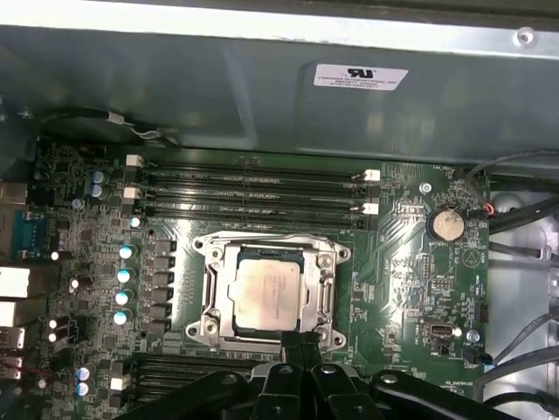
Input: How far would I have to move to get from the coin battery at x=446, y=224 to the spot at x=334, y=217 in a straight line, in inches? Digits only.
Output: 2.8
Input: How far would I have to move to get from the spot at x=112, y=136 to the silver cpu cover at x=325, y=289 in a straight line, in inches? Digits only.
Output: 6.5
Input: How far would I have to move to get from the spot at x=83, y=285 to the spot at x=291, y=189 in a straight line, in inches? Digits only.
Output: 5.7
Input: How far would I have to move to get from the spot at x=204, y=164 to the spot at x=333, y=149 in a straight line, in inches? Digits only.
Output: 3.3
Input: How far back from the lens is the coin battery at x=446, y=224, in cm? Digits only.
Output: 22.1
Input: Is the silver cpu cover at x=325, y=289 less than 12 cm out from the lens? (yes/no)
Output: No
